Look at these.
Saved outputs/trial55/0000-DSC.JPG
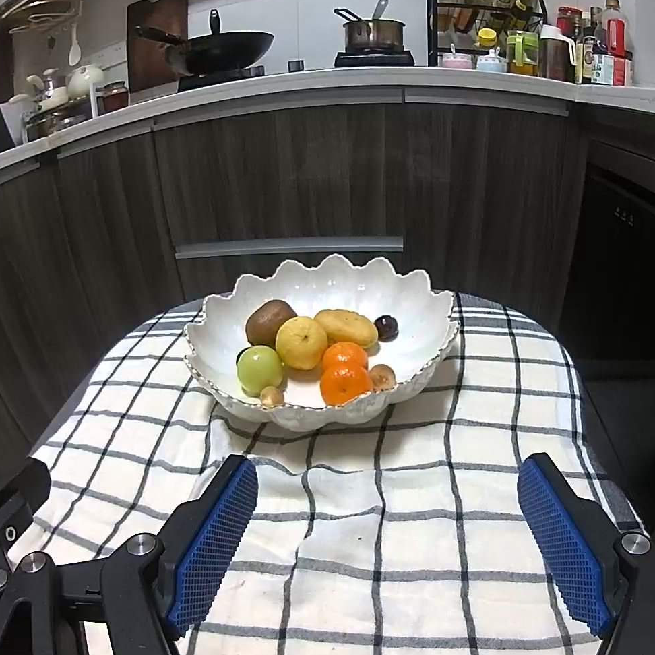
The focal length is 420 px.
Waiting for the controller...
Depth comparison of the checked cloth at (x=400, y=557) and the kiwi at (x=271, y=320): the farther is the kiwi.
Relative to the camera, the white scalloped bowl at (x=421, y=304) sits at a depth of 19 inches.
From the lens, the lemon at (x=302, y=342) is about 16 inches away.
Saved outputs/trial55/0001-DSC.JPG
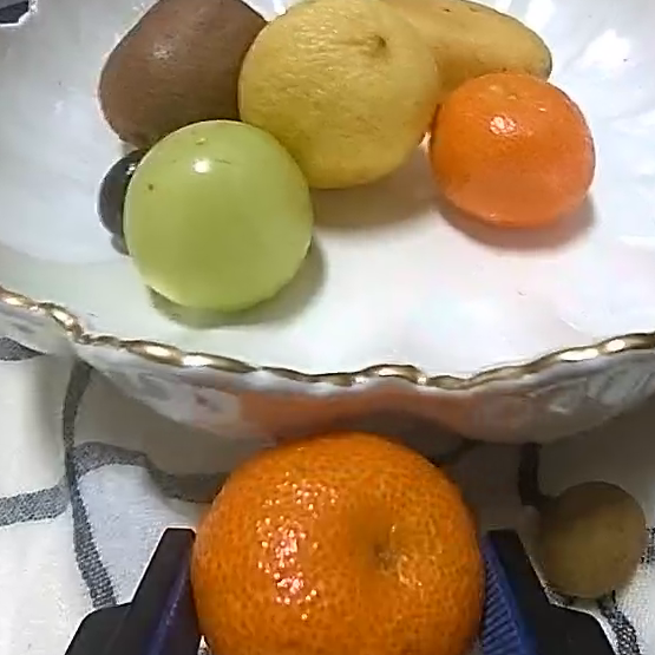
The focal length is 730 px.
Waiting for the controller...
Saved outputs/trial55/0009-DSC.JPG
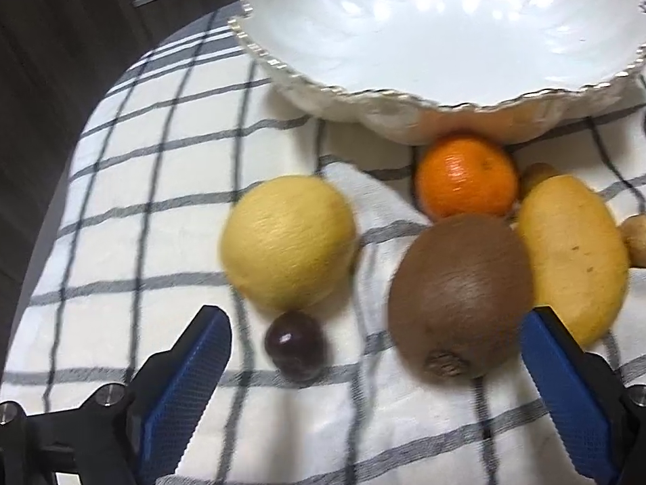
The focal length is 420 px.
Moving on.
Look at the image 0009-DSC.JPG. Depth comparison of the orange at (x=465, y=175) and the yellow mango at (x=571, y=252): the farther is the orange.
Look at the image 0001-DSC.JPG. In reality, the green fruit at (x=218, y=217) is 2 inches wide.
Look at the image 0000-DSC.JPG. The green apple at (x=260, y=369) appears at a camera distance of 15 inches.
